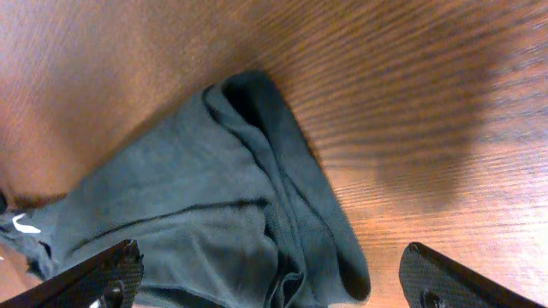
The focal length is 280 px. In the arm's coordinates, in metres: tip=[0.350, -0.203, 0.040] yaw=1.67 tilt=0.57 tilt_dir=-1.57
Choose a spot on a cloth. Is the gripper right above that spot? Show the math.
Cloth: pixel (211, 192)
Going straight down, the gripper lands at: (329, 190)
Offset right in the image ~ -0.080 m
Offset up in the image ~ -0.025 m
Image right, in the arm's axes = (cos(yaw), sin(yaw)) = (cos(1.67), sin(1.67)) = (-0.099, 0.995)
Image up, in the arm's axes = (-sin(yaw), cos(yaw)) = (-0.995, -0.099)
Move = offset right * image right + offset up * image up = -0.080 * (-0.099, 0.995) + (-0.025) * (-0.995, -0.099) = (0.033, -0.077) m
Target = tip + move = (0.350, -0.203) + (0.033, -0.077) = (0.383, -0.280) m
Distance to move = sqrt(0.033**2 + (-0.077)**2) = 0.084 m
Lined up (within 0.02 m)? 0.084 >= 0.02, so no
